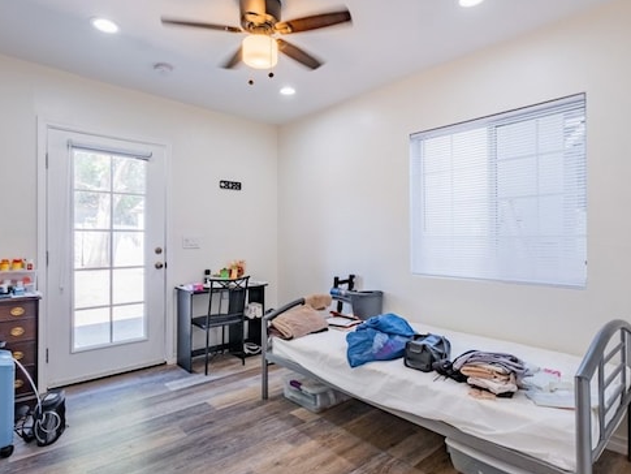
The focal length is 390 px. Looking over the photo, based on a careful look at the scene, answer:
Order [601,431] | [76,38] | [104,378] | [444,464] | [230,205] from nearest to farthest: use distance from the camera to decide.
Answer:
[601,431], [444,464], [76,38], [104,378], [230,205]

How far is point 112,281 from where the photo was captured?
3.62 m

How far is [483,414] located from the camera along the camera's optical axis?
6.05 ft

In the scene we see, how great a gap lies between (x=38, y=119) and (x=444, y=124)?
11.1 feet

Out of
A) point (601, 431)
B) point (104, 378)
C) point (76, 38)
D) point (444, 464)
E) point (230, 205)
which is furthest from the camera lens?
point (230, 205)

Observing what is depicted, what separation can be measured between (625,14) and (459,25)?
922mm

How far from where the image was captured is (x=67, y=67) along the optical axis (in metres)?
3.22

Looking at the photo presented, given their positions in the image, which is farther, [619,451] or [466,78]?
[466,78]

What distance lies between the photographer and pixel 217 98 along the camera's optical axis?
3.93 m

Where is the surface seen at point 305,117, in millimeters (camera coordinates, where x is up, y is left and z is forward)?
(1394, 127, 4516)

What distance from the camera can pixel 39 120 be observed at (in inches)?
126

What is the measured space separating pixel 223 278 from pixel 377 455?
2472mm

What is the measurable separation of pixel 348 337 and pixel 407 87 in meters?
2.26

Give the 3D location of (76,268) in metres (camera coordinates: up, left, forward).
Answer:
(-0.28, 2.14, 3.42)

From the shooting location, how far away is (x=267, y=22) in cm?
229

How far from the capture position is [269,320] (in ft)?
10.4

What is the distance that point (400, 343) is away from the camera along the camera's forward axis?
2.52 meters

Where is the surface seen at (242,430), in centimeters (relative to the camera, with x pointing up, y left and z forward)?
(-132, 50, 264)

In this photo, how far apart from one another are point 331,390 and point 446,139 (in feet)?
7.36

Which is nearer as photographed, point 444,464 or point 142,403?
point 444,464

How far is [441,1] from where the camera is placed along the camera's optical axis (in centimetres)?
236

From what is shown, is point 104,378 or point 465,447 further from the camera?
point 104,378

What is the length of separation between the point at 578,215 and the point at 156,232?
141 inches
